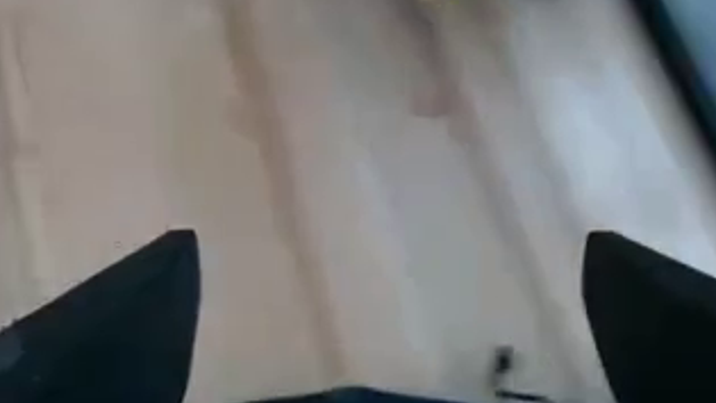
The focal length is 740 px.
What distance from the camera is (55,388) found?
0.063 metres

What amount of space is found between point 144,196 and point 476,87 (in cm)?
19.7

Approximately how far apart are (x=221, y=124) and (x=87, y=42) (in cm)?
6.1

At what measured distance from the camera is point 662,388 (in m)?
0.090

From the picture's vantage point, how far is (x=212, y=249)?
280 mm

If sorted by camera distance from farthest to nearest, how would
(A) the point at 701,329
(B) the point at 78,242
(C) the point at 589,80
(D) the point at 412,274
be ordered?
(C) the point at 589,80
(D) the point at 412,274
(B) the point at 78,242
(A) the point at 701,329

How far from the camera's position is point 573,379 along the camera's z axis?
0.353 metres

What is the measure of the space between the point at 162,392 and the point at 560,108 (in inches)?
14.69

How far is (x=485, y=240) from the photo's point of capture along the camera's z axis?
14.00 inches

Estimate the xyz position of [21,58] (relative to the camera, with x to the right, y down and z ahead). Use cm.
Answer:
(-12.5, -5.3, 26.6)

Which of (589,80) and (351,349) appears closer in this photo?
(351,349)

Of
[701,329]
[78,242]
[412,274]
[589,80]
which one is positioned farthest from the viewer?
[589,80]

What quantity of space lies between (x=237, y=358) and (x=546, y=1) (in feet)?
1.024

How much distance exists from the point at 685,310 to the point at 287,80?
26.2 cm

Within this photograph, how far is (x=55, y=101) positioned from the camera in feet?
0.876

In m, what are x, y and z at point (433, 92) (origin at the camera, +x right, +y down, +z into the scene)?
(0.038, -0.056, 0.376)

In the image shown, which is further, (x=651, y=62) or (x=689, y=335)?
(x=651, y=62)

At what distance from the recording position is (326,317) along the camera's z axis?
11.59 inches

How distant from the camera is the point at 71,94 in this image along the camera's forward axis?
0.271m

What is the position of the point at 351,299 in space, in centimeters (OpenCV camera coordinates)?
(-0.3, 3.9, 30.4)

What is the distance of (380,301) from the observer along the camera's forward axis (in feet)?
1.019

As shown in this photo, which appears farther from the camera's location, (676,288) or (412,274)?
(412,274)

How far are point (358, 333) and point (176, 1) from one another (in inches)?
6.28
